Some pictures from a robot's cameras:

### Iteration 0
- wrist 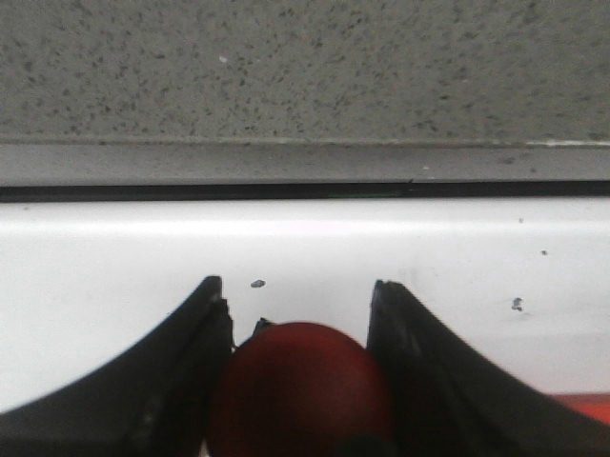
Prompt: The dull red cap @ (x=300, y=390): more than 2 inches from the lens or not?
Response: Yes

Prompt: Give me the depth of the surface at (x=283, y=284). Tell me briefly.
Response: Depth: 10.2 inches.

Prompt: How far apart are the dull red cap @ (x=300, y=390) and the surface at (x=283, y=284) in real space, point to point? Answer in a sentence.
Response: I'd say 6.5 inches.


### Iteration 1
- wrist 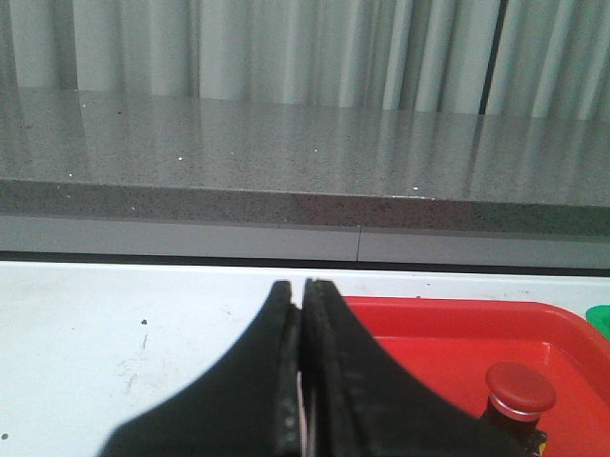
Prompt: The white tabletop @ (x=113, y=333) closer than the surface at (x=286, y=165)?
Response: Yes

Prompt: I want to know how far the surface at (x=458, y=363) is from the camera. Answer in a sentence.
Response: I'd say 15.9 inches.

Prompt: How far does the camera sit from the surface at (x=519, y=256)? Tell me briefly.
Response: Looks like 22.5 inches.

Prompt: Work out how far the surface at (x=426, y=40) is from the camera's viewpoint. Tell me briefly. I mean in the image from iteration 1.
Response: Roughly 38.9 inches.

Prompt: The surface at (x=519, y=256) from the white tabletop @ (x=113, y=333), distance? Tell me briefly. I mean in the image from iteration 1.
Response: 18.1 inches

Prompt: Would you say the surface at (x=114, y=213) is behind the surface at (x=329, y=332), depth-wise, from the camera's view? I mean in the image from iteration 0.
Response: Yes

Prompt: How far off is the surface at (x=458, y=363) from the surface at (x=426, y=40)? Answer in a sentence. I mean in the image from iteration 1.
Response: I get 30.3 inches.

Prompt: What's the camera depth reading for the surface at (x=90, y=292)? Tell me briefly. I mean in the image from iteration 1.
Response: Looks like 18.9 inches.

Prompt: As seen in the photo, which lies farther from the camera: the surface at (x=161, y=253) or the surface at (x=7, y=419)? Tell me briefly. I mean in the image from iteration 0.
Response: The surface at (x=161, y=253).

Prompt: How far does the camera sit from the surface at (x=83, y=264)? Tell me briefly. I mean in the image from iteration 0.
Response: Maybe 10.1 inches.

